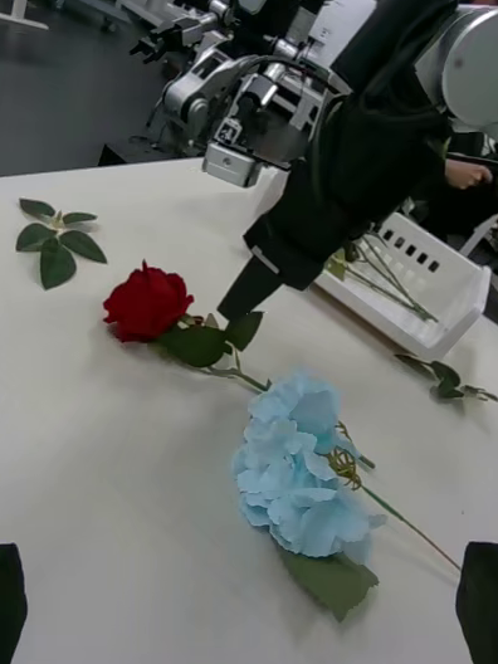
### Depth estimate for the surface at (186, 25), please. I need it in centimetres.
~209.1 cm

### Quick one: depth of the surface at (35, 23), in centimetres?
~407.8 cm

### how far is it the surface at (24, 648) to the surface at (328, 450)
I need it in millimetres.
~229 mm

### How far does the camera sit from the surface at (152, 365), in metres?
~0.464 m

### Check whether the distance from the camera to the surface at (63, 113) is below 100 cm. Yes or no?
No

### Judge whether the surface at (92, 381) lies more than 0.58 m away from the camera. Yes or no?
No

